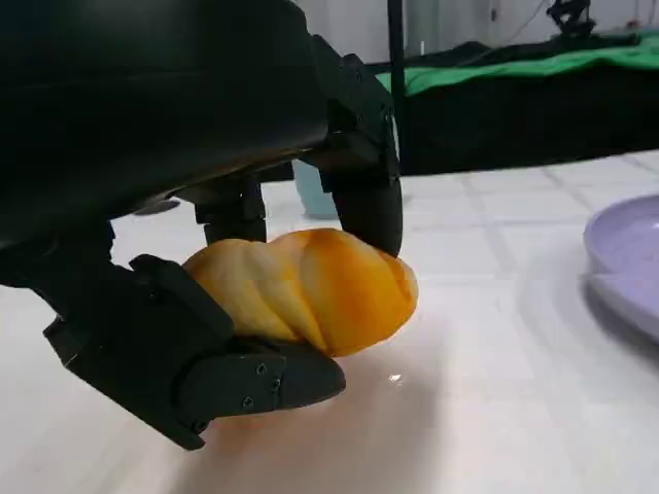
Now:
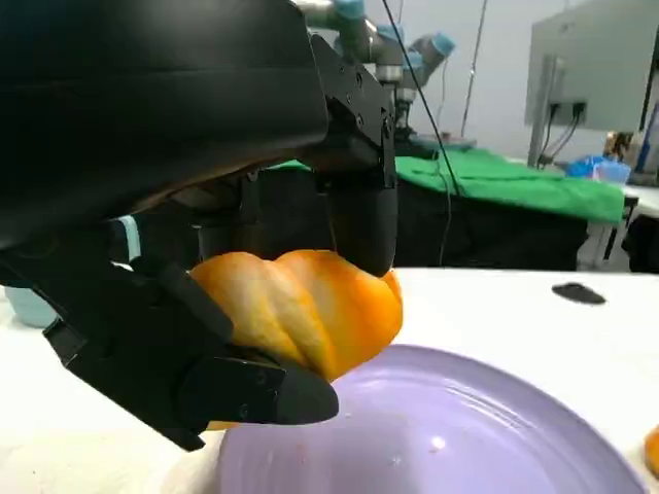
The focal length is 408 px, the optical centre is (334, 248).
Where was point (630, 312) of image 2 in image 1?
out of view
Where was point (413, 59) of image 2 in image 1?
out of view
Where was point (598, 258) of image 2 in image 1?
out of view
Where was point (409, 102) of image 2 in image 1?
out of view
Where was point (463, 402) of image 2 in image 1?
out of view
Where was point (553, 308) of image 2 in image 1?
out of view
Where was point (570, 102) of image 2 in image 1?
out of view
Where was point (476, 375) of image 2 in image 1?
out of view
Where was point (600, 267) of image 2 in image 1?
out of view
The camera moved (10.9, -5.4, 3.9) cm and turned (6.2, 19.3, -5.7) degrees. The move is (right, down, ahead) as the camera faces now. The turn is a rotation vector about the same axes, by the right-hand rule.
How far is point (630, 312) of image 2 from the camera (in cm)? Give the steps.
Same point in image 1: out of view, so can't triangulate
Estimated depth ≈ 47.7 cm
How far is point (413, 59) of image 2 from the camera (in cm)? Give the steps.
Same point in image 1: out of view, so can't triangulate
Estimated depth ≈ 119.1 cm
